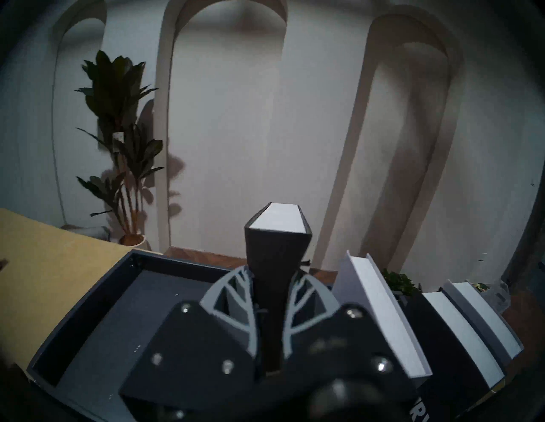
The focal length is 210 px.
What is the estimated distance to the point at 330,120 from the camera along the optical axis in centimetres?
127.0

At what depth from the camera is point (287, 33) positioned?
1.09m

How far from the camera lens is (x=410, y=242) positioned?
1611 mm

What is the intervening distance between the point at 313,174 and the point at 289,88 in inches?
22.22

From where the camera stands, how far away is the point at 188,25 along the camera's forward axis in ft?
4.01

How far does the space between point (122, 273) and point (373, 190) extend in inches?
67.06

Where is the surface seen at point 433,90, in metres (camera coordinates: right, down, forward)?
(1.226, -0.913, 1.302)

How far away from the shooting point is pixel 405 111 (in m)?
1.38

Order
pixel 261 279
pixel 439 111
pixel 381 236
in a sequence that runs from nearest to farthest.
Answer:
1. pixel 261 279
2. pixel 439 111
3. pixel 381 236

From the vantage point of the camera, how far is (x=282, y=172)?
4.645 feet

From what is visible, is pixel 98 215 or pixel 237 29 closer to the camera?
pixel 237 29

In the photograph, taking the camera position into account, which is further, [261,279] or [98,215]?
[98,215]

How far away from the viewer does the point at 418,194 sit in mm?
1592

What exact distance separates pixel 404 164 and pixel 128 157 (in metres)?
2.01

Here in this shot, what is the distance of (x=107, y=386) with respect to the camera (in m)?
0.24

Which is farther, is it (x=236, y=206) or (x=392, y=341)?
(x=236, y=206)

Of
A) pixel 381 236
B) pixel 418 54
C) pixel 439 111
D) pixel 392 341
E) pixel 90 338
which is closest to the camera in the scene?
pixel 392 341

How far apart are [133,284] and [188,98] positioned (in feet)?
4.69

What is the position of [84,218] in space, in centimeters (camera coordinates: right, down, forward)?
(-187.3, 6.6, 184.4)

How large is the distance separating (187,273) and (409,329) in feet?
1.49

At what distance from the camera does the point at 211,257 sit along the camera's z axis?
188.7cm

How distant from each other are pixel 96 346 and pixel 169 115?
159.6 centimetres

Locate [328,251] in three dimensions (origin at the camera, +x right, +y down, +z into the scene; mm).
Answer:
(537, 359, 1867)
